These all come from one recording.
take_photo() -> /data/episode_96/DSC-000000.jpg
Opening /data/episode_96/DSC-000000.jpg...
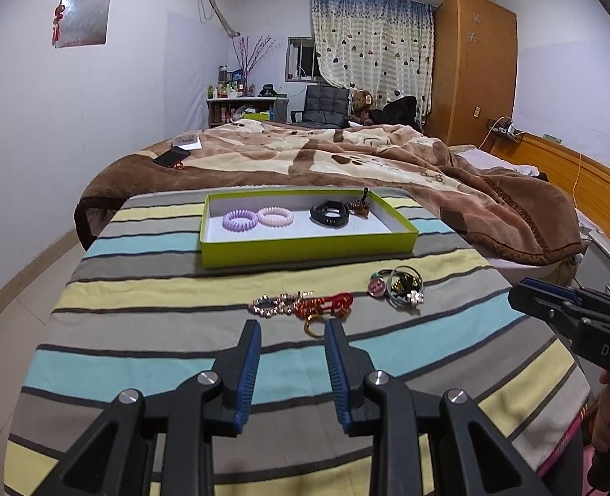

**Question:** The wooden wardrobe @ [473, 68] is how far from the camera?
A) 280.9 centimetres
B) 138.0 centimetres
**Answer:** B)

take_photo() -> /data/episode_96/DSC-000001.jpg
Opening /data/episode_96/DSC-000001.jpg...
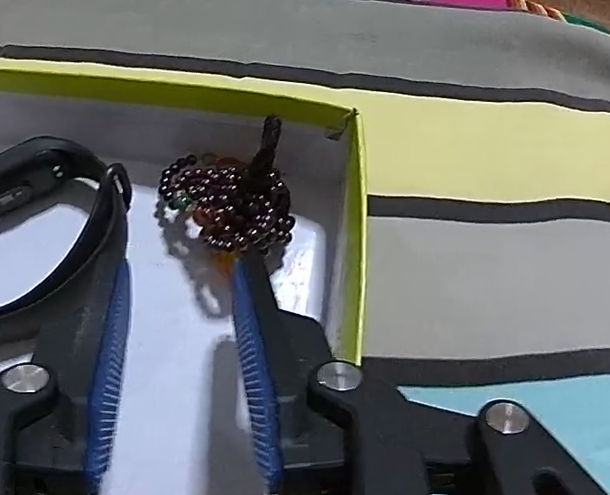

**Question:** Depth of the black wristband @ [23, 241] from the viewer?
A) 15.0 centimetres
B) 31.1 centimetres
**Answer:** A)

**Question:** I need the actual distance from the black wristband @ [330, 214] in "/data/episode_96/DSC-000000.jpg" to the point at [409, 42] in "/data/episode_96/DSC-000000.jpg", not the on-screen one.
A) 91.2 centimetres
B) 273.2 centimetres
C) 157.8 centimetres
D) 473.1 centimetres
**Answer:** B)

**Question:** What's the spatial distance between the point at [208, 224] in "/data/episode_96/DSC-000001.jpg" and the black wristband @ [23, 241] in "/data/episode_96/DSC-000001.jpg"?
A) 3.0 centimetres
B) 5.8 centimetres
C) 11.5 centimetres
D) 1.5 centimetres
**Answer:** B)

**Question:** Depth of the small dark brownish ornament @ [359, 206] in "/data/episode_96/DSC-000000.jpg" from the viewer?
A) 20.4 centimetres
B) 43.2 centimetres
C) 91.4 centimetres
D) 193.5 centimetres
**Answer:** B)

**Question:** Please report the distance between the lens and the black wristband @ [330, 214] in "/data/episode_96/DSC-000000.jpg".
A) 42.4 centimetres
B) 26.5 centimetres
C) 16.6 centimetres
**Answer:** A)

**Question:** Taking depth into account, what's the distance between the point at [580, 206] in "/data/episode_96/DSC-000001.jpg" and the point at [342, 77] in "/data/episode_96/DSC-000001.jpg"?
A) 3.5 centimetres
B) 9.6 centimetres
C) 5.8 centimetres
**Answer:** B)

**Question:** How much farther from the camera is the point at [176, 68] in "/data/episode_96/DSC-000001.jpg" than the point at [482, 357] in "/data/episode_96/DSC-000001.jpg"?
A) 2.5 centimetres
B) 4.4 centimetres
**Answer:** B)

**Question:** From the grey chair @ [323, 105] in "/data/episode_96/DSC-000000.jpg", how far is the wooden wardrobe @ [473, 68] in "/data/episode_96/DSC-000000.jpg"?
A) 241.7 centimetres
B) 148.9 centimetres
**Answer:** B)

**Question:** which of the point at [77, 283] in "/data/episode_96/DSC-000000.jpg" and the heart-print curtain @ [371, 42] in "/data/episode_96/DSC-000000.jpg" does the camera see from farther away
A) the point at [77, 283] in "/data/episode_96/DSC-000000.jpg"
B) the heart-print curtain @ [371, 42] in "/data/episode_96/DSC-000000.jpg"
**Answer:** B)

